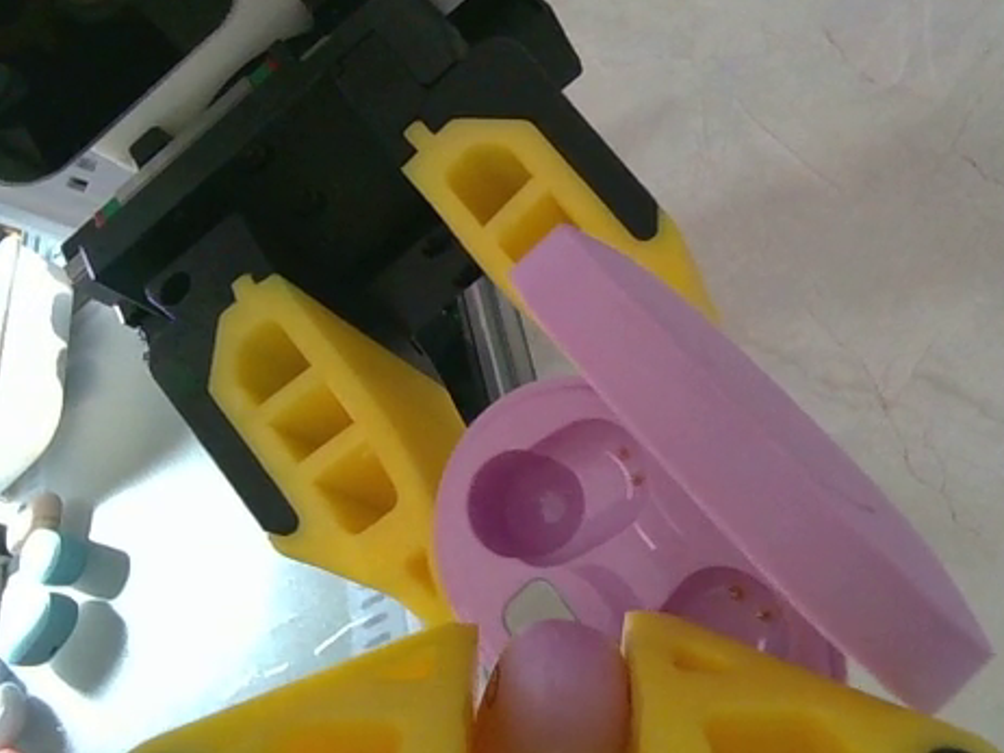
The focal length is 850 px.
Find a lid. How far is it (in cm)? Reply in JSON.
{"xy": [786, 493], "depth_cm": 6.8}
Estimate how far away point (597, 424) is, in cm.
11.1
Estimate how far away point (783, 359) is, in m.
0.38
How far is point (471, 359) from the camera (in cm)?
48.1
